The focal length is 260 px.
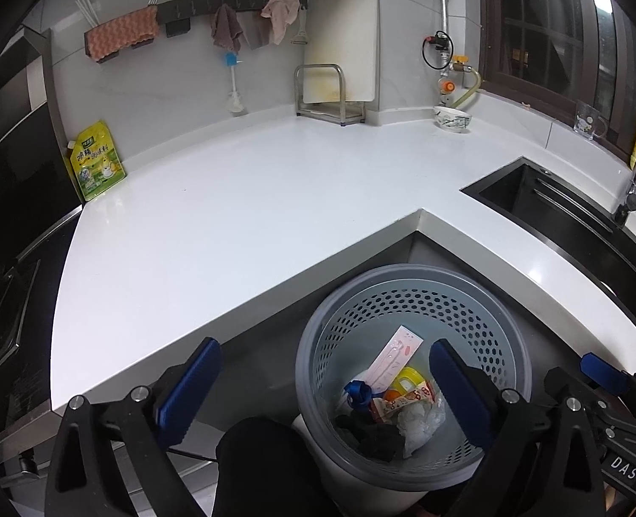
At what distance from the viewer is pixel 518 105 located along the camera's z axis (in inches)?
20.18

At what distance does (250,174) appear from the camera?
0.401m

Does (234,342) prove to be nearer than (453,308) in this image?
Yes

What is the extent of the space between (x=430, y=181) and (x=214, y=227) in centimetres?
31.5

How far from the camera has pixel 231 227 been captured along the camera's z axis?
29.1 cm

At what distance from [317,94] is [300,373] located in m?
0.688

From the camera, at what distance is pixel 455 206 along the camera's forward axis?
1.011 ft

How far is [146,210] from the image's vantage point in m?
0.348

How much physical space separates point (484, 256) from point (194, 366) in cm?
29.6

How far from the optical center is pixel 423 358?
404 mm

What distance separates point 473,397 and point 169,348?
21.1cm

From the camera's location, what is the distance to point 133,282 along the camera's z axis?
23.3 cm

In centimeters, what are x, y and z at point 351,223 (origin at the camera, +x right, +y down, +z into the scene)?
(3.7, -3.9, 28.4)

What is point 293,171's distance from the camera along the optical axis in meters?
0.397

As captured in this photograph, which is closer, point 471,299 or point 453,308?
point 471,299

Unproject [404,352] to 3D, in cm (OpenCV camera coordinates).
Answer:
(14.1, 15.3, 38.8)

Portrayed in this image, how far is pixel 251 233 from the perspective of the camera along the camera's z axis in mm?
280

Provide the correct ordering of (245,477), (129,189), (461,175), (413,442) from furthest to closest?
(129,189) > (461,175) > (413,442) > (245,477)

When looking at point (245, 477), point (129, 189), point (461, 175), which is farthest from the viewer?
point (129, 189)

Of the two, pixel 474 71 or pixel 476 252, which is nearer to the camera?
pixel 476 252

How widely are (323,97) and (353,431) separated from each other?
2.456ft

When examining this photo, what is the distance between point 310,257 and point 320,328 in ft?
0.267

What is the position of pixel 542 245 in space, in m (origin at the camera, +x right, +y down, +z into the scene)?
(0.290, -0.019, 0.245)
